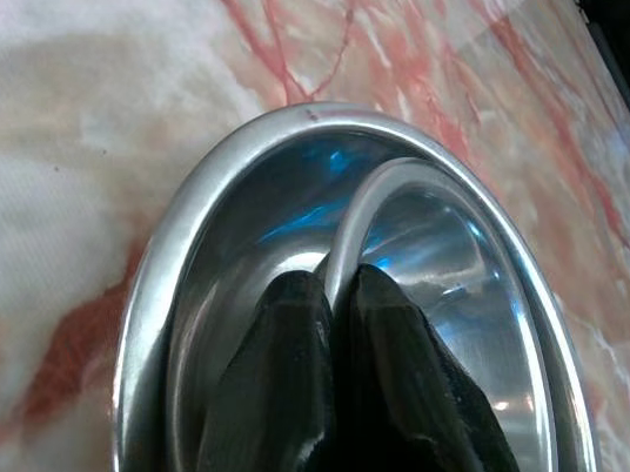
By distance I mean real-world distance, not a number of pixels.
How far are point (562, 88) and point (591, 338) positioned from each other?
11.87 inches

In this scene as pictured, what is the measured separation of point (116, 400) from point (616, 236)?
0.505m

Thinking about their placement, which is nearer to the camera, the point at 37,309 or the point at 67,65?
the point at 37,309

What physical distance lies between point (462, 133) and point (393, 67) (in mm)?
66

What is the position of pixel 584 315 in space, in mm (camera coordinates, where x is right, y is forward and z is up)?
(189, 339, -56)

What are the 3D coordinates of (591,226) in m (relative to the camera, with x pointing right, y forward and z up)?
(0.239, 0.421, 0.008)

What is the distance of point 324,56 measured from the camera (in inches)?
8.89

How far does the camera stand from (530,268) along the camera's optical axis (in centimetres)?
17.8

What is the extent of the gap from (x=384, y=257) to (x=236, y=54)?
0.322ft

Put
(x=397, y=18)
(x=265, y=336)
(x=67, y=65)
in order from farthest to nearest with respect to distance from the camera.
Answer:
(x=397, y=18)
(x=67, y=65)
(x=265, y=336)

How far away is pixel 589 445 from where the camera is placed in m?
0.161

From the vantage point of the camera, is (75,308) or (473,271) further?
(473,271)

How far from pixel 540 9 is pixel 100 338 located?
0.613 metres

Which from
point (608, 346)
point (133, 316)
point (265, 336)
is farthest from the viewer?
point (608, 346)

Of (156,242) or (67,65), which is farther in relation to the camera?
(67,65)

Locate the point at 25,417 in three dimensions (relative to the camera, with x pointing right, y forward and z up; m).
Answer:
(-0.062, 0.098, -0.039)

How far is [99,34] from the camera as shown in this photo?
14.6 centimetres

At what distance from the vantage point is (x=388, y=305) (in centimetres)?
7.8

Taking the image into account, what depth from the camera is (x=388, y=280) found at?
90mm

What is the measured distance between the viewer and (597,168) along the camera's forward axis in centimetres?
50.5

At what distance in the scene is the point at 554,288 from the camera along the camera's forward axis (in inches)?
12.48

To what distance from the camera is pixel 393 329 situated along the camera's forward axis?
0.072 metres

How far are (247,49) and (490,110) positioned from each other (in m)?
0.219
